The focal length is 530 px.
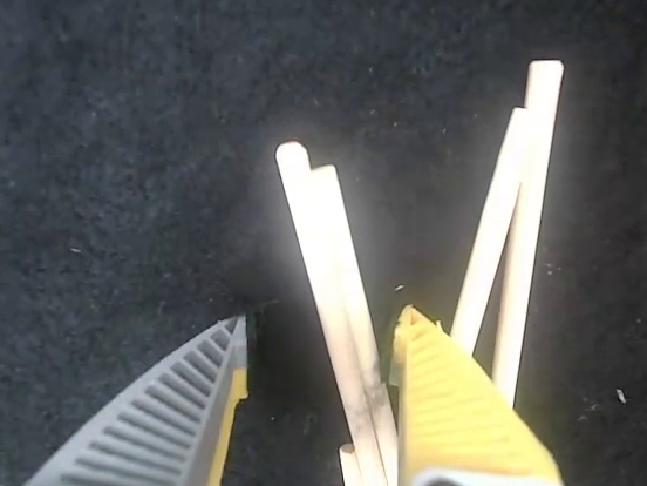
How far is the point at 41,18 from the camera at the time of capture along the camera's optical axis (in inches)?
3.74

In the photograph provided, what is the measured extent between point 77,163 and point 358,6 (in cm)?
6.1

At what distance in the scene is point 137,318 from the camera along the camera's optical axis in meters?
0.115

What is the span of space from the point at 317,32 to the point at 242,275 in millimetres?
51

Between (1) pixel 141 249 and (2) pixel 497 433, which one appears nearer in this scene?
(2) pixel 497 433

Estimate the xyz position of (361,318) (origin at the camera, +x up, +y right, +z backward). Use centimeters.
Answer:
(-1.6, 0.8, -11.3)

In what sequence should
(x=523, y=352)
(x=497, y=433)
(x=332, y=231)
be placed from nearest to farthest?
(x=497, y=433) → (x=332, y=231) → (x=523, y=352)

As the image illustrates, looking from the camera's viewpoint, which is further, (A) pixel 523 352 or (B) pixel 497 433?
(A) pixel 523 352

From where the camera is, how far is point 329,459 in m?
0.132

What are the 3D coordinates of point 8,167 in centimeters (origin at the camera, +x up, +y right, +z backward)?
(1.5, -6.1, -10.2)

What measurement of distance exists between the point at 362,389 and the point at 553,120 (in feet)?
0.226

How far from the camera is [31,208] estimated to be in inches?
4.14

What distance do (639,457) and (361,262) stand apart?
0.096 meters

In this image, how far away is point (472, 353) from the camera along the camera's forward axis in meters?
0.125

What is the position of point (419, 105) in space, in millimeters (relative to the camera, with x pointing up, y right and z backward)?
(27, 19, -107)

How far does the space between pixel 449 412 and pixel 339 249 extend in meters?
0.037

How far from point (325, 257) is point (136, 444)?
0.048 metres

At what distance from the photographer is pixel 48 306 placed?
11.2 centimetres

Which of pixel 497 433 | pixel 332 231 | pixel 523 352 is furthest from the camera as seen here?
pixel 523 352

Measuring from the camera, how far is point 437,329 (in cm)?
11.1

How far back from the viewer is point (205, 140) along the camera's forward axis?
0.342ft

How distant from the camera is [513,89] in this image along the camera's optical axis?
10.8cm

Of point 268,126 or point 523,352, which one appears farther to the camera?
point 523,352
